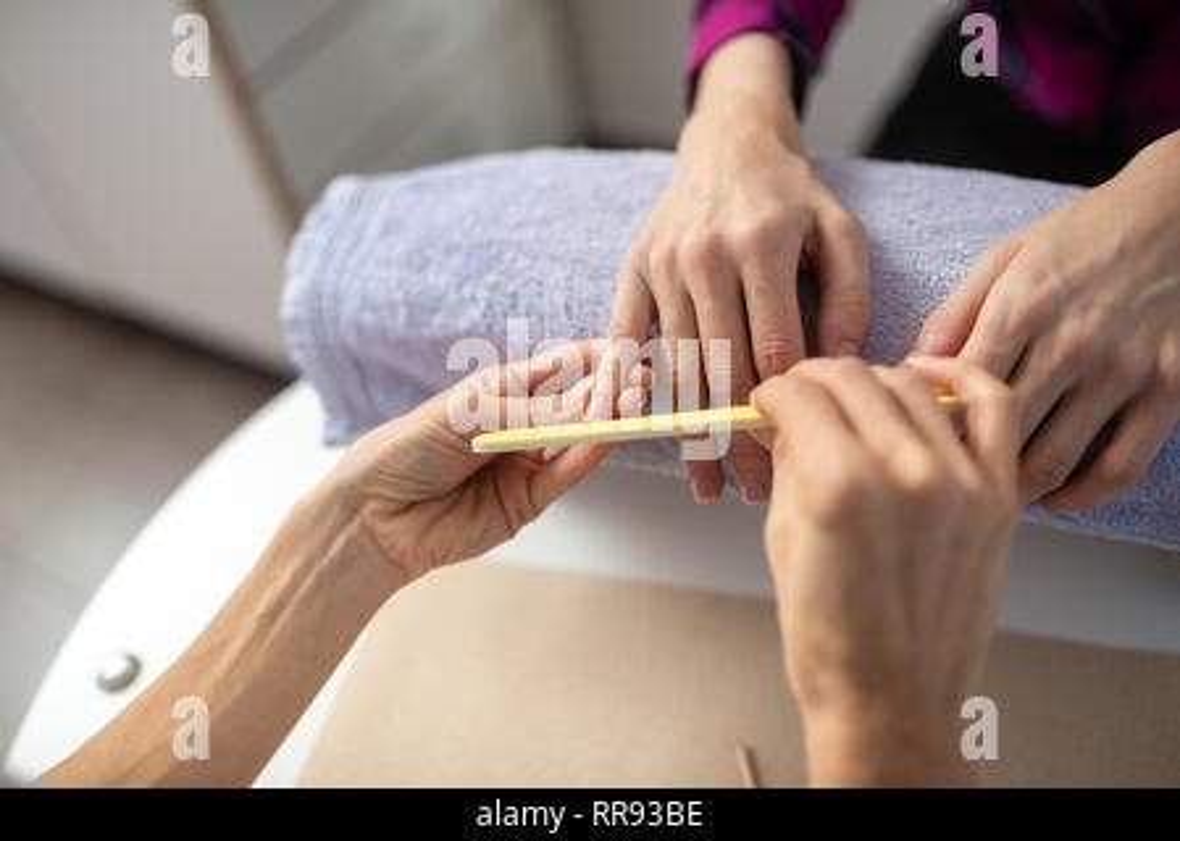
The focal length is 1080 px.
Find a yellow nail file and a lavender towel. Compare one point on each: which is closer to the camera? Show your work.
Yellow nail file: at (634, 429), depth: about 37.8 cm
Lavender towel: at (568, 261), depth: about 48.0 cm
Compare the depths: 37.8 < 48.0
Answer: yellow nail file
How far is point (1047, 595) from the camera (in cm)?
46.3
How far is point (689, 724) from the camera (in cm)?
44.9
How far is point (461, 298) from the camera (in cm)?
48.9
